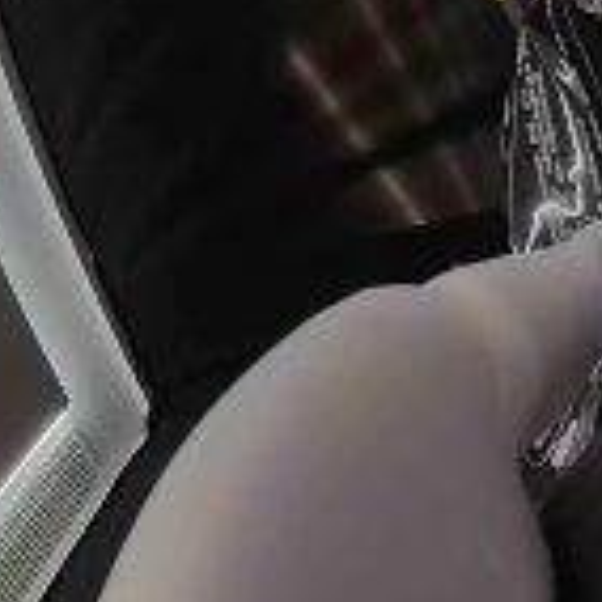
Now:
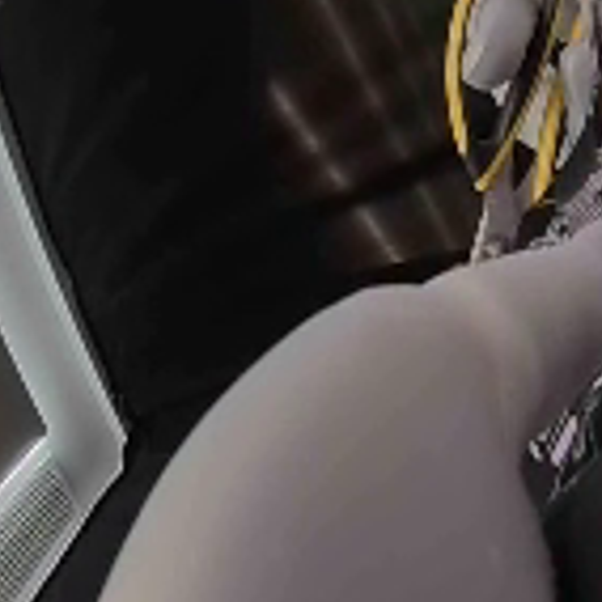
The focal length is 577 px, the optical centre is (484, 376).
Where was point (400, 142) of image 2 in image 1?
[421, 101]
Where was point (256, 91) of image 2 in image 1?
[273, 53]
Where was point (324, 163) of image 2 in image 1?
[344, 124]
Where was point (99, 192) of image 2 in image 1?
[117, 162]
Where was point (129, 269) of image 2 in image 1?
[148, 238]
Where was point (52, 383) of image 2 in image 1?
[74, 355]
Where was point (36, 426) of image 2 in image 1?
[58, 398]
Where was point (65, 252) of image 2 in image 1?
[84, 223]
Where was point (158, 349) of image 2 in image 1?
[180, 318]
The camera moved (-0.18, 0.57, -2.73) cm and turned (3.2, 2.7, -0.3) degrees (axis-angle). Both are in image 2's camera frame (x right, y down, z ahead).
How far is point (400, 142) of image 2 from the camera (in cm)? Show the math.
Same point in image 1: (421, 101)
Lens distortion: too large to triangulate
Depth by eye: about 120.1 cm
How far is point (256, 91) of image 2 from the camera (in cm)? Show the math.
Same point in image 1: (273, 53)
Lens distortion: too large to triangulate
Depth by eye: about 115.6 cm
